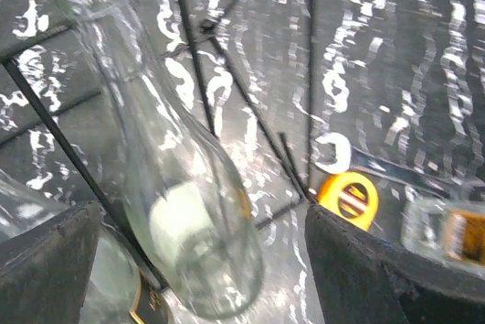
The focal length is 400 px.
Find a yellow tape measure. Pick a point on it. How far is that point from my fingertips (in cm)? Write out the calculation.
Where the fingertips would meet: at (200, 210), depth ≈ 14.9 cm
Yellow tape measure: at (349, 193), depth ≈ 40.5 cm
Ahead = object depth - fingertip depth = 40.5 - 14.9 = 25.6 cm
Right of the fingertips ≈ 14.9 cm
Down from the fingertips ≈ 1.3 cm
Straight-line distance = sqrt(ahead^2 + right^2 + down^2) = sqrt(25.6^2 + 14.9^2 + 1.3^2) = 29.6 cm
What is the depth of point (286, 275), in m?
0.411
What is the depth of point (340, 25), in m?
0.425
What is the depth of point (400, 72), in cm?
44.2
